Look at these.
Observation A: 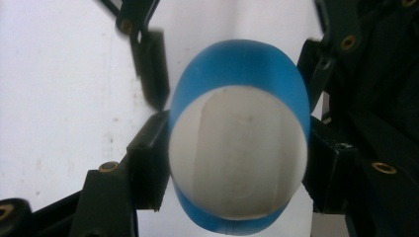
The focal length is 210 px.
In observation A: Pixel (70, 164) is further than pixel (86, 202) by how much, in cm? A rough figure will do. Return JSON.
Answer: {"estimate_cm": 26}
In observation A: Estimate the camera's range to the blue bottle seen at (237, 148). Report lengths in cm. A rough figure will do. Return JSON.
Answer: {"estimate_cm": 7}
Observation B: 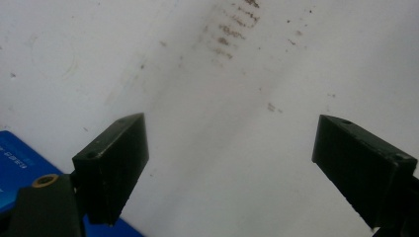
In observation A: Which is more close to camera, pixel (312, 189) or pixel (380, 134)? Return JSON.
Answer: {"estimate": "pixel (312, 189)"}
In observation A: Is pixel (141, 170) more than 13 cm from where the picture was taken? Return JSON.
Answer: {"estimate": false}
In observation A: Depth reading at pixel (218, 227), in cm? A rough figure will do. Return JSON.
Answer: {"estimate_cm": 8}
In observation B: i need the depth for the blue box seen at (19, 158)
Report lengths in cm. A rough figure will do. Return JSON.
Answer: {"estimate_cm": 22}
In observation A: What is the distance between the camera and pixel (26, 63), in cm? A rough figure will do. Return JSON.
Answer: {"estimate_cm": 32}
